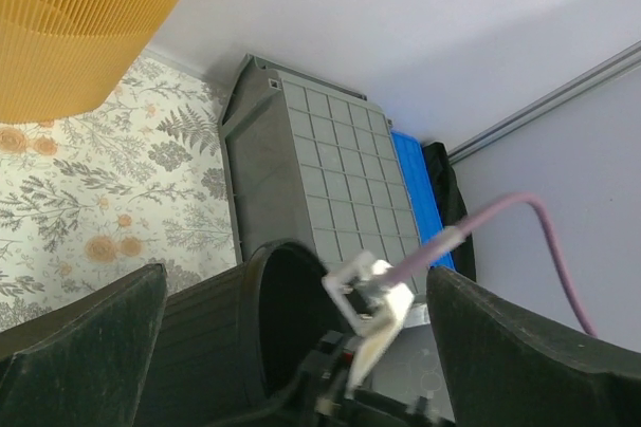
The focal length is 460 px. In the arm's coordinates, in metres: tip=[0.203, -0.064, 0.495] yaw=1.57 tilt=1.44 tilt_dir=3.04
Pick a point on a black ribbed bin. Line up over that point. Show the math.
Black ribbed bin: at (246, 320)
Going straight down, the gripper lands at: (25, 413)
Gap right in the picture: about 0.080 m
Gap up in the picture: about 0.041 m
Picture right, in the arm's axes = (cos(yaw), sin(yaw)) = (cos(1.57), sin(1.57)) = (0.001, 1.000)
Picture up, in the arm's axes = (-sin(yaw), cos(yaw)) = (-1.000, 0.001)
Move = gap right * picture right + gap up * picture up = 0.080 * (0.001, 1.000) + 0.041 * (-1.000, 0.001) = (-0.041, 0.080) m
Goal = tip + move = (0.203, -0.064) + (-0.041, 0.080) = (0.162, 0.016) m
Distance to move = sqrt((-0.041)^2 + 0.080^2) = 0.090 m
Lined up before the move (within 0.02 m)? 0.090 >= 0.02, so no
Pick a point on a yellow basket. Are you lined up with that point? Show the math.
Yellow basket: at (41, 23)
Going straight down, the gripper lands at: (25, 413)
Gap right in the picture: about -0.114 m, after correcting for the viewing angle (in raw pixels, the point is right of the landing spot)
Gap up in the picture: about 0.319 m
Picture right, in the arm's axes = (cos(yaw), sin(yaw)) = (cos(1.57), sin(1.57)) = (0.001, 1.000)
Picture up, in the arm's axes = (-sin(yaw), cos(yaw)) = (-1.000, 0.001)
Move = gap right * picture right + gap up * picture up = -0.114 * (0.001, 1.000) + 0.319 * (-1.000, 0.001) = (-0.319, -0.114) m
Goal = tip + move = (0.203, -0.064) + (-0.319, -0.114) = (-0.116, -0.178) m
Distance to move = sqrt((-0.319)^2 + (-0.114)^2) = 0.339 m
Lined up (within 0.02 m)? 0.339 >= 0.02, so no
